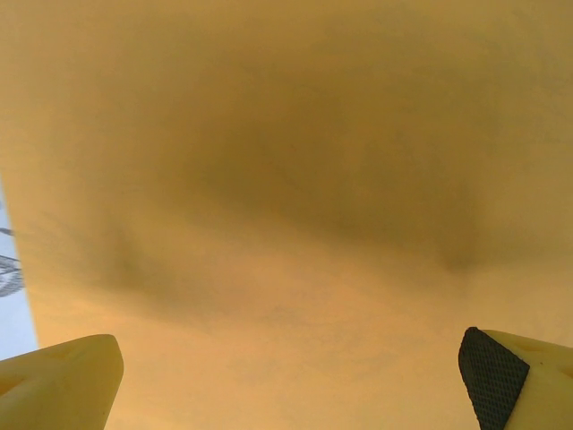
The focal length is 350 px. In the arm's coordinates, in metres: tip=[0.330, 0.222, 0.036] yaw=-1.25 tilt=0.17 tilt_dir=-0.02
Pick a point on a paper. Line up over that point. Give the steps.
Paper: pixel (19, 339)
Going straight down, the gripper lands at: (288, 301)
Gap right in the picture ≈ -0.090 m
Gap up in the picture ≈ -0.010 m
Picture right, in the arm's axes = (cos(yaw), sin(yaw)) = (cos(-1.25), sin(-1.25)) = (0.315, -0.949)
Picture up, in the arm's axes = (-sin(yaw), cos(yaw)) = (0.949, 0.315)
Move = gap right * picture right + gap up * picture up = -0.090 * (0.315, -0.949) + (-0.010) * (0.949, 0.315) = (-0.038, 0.082) m
New position = tip + move = (0.330, 0.222) + (-0.038, 0.082) = (0.292, 0.304) m
Length of the move = sqrt((-0.038)^2 + 0.082^2) = 0.090 m
Already lined up (within 0.02 m)? 0.090 >= 0.02, so no
